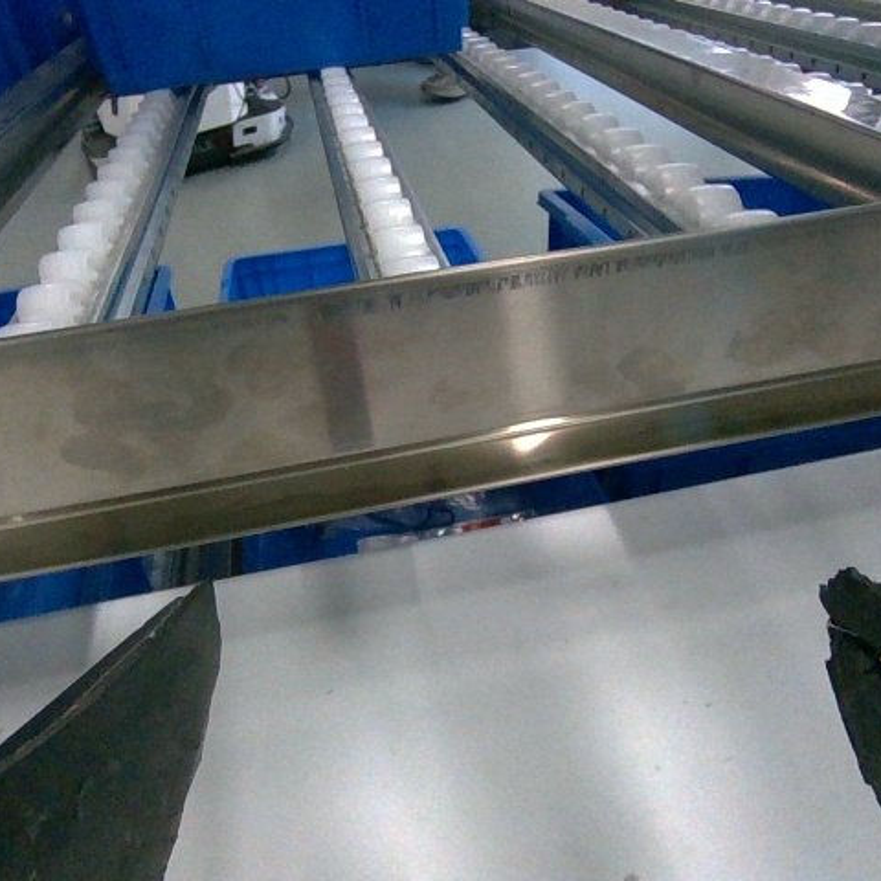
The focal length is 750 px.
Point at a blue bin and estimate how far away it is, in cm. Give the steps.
Position in the image: (149, 44)
Opposite edges: (92, 46), (459, 46)
Size in pixels = 459 - 92 = 367 px
True size: about 31.6 cm
Depth = focal length * true size / size in pixels = 750 * 31.6 / 367 = 64.6 cm
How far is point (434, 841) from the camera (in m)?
0.285
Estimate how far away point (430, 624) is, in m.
0.350
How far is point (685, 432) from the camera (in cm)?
30.3
